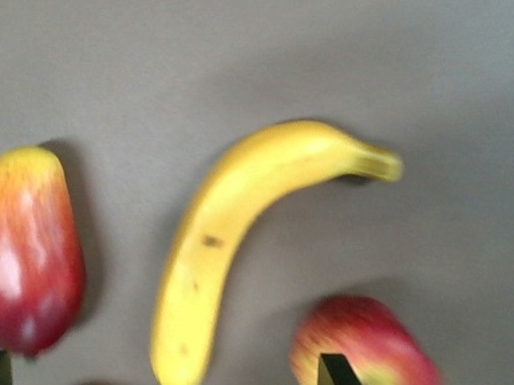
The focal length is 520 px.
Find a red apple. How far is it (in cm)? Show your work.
Position in the image: (358, 328)
Edges: (292, 343), (433, 363)
Span in the image = √((433 - 292)² + (363 - 343)²) = 142 px
Actual span ≈ 7.2 cm
Depth = focal length × actual span / span in the image = 520 × 7.2 / 142 = 26.4 cm
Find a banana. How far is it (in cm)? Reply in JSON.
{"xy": [289, 157], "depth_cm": 27.5}
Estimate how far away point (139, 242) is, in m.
0.324
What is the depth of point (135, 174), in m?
0.319
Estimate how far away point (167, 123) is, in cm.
31.4
